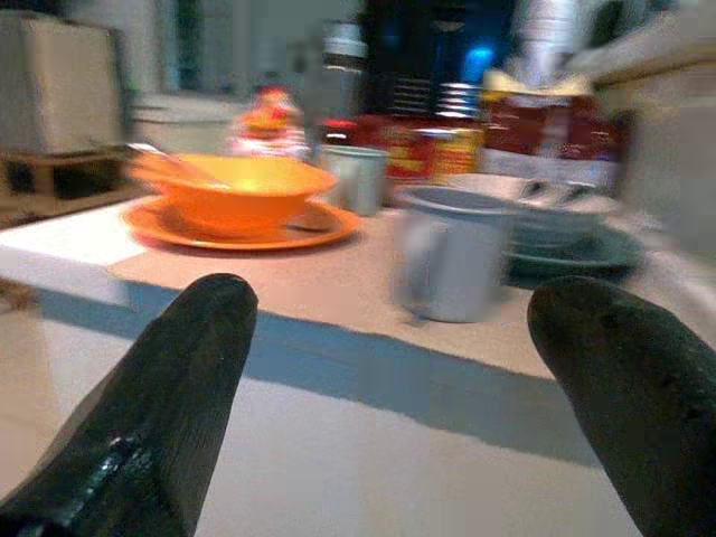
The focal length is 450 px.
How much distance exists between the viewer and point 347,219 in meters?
0.484

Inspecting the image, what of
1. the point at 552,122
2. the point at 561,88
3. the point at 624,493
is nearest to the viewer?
the point at 624,493

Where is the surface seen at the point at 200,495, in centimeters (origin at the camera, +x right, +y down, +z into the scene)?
(-2.4, 3.7, 7.1)

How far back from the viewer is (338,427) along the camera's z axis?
0.358 m

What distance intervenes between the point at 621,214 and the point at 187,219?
48.7cm

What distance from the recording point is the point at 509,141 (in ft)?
1.885

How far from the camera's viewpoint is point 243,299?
0.093 metres

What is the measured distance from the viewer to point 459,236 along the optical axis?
28.7cm

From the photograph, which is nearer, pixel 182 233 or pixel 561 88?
pixel 182 233

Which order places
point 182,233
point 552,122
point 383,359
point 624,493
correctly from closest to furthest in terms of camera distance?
point 624,493 → point 383,359 → point 182,233 → point 552,122

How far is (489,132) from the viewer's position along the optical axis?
59.1cm

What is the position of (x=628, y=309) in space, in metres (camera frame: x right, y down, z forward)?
(0.045, 0.008, 0.075)

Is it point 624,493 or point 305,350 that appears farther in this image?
point 305,350

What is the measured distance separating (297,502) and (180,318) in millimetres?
386

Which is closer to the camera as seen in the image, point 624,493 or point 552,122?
point 624,493

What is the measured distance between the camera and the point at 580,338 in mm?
84

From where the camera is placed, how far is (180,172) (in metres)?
0.461

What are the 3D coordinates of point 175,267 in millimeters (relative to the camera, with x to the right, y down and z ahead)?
(-141, 4, 354)

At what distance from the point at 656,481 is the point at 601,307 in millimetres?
28

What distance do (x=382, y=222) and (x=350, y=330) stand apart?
0.914 ft

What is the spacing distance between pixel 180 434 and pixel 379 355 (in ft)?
0.785

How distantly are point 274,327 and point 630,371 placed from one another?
0.860 ft

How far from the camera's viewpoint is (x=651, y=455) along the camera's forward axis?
67 mm
